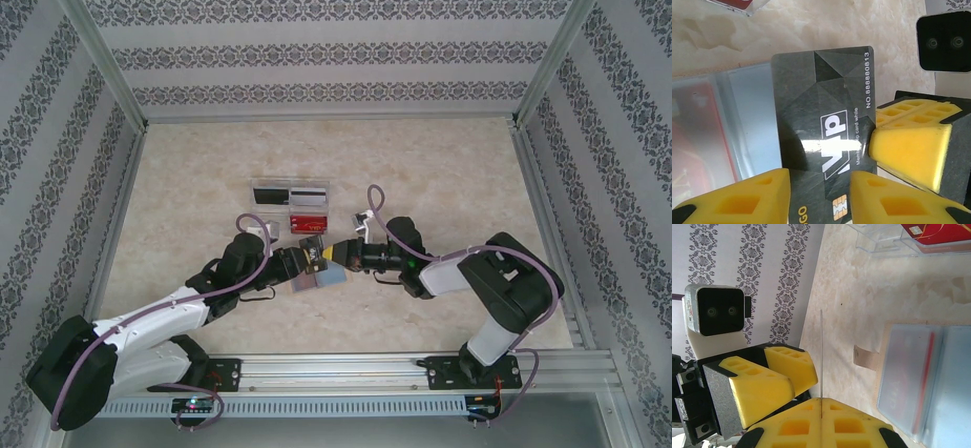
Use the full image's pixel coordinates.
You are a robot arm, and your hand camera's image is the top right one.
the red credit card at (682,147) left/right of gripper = Left.
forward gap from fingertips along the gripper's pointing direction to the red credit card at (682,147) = 46 mm.
